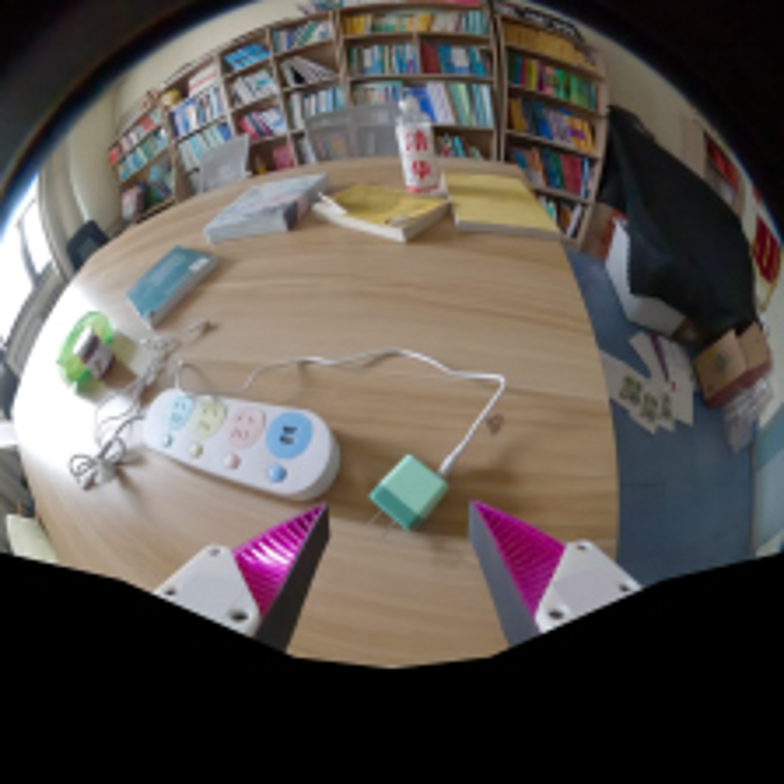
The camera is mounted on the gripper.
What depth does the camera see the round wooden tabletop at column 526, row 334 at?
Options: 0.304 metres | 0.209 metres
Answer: 0.304 metres
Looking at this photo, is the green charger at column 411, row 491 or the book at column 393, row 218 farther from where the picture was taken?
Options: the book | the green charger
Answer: the book
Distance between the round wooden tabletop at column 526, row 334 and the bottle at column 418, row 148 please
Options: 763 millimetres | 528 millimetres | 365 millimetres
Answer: 365 millimetres
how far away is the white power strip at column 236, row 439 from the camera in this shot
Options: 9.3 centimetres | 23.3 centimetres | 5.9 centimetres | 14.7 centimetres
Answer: 23.3 centimetres
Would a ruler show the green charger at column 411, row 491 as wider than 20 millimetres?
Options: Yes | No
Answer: Yes
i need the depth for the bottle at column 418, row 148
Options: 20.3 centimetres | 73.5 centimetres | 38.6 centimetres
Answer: 38.6 centimetres
